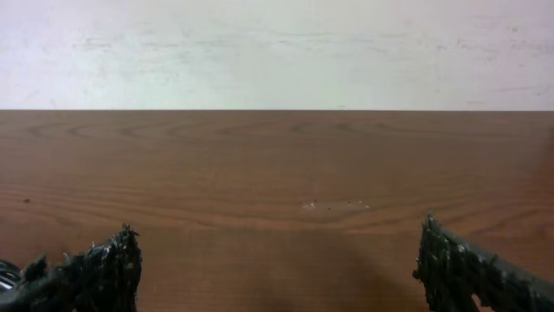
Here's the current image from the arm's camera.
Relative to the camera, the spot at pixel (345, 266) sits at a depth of 27cm.
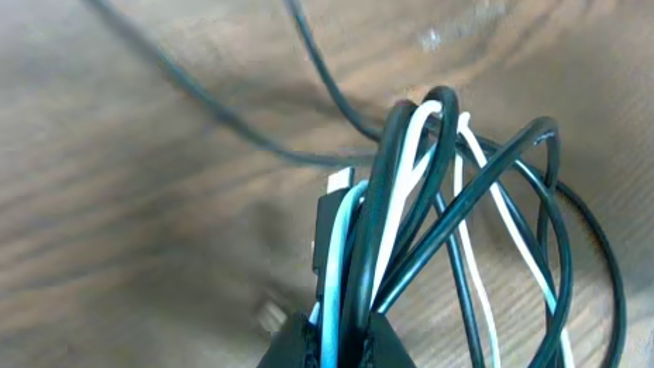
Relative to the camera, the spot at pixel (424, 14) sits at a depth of 32cm.
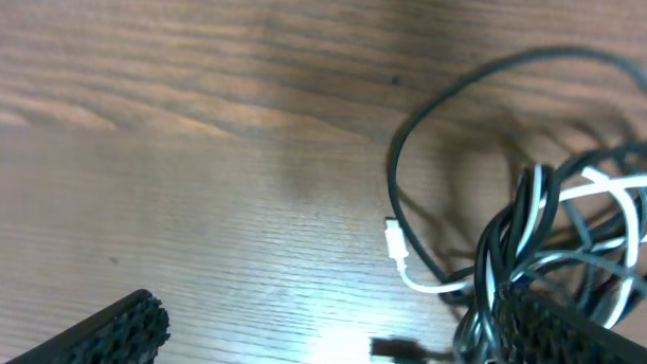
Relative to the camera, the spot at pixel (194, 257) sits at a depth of 22cm.
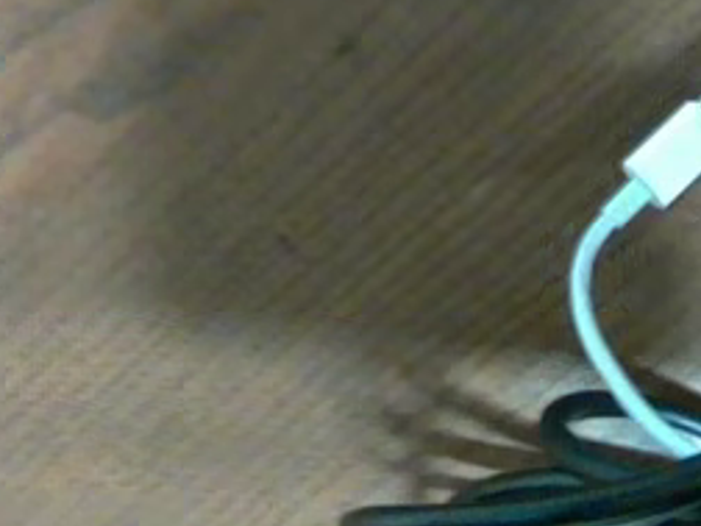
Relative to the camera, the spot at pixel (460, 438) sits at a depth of 17cm.
